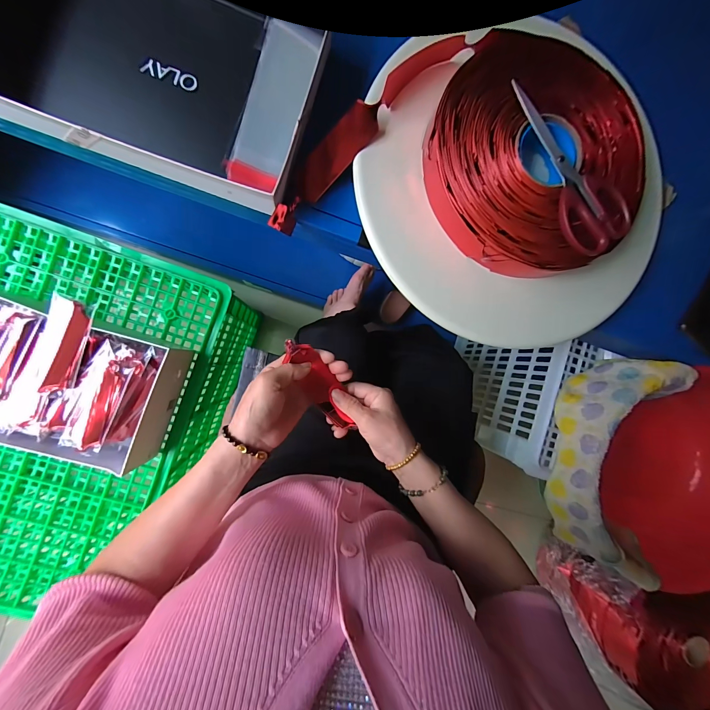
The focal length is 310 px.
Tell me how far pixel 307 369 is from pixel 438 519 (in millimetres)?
219

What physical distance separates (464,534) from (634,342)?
42.0cm

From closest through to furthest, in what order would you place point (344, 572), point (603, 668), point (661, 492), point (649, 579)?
point (344, 572) < point (649, 579) < point (661, 492) < point (603, 668)

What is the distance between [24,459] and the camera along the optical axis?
1.773 ft

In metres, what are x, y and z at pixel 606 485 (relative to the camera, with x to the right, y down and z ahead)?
(0.501, 0.261, 0.619)

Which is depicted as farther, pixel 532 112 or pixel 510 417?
pixel 510 417

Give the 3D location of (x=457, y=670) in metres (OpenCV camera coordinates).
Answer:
(0.061, 0.188, 0.185)

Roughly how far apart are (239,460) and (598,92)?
0.571m

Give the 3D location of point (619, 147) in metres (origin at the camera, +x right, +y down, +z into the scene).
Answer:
(0.309, -0.242, 0.366)

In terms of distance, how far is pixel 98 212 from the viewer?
0.825m

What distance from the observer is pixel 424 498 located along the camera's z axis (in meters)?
0.348

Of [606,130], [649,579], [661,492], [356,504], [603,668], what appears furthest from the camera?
[603,668]

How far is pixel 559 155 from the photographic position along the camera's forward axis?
0.343m

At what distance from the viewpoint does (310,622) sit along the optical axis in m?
0.187

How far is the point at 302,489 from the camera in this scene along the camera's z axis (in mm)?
346

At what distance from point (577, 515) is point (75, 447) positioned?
745 mm

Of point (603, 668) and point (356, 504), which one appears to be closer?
point (356, 504)

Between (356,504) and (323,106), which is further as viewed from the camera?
(323,106)

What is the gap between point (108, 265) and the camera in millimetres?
556

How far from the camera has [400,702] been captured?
0.538 feet

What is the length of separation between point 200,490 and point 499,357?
664 millimetres

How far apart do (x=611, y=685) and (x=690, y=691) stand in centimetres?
18.1

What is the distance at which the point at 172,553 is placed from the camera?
0.288 meters
